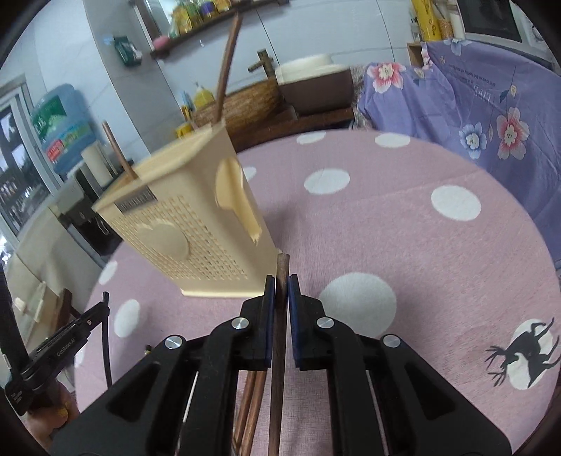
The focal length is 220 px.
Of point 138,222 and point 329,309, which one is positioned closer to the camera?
point 138,222

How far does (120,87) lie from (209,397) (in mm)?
1052

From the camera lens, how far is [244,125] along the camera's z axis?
0.690m

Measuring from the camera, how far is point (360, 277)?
190 millimetres

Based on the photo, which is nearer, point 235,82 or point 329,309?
point 329,309

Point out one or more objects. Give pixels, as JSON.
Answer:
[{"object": "brown chopstick", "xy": [279, 315]}]

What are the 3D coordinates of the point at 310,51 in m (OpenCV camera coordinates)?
(0.144, -0.845, 0.782)

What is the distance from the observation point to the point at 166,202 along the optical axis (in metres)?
0.129

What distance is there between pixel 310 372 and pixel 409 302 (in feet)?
0.331

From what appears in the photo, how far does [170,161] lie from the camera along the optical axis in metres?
0.184

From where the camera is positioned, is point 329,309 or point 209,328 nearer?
point 329,309

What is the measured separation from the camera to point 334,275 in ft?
0.664

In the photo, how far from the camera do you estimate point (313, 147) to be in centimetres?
42.6

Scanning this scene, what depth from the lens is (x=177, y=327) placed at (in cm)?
21.3

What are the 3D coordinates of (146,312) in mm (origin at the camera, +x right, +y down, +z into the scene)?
(-192, 123, 245)

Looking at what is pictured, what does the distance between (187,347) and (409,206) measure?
0.259m

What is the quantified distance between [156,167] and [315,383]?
24.7cm

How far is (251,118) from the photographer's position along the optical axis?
0.675 metres
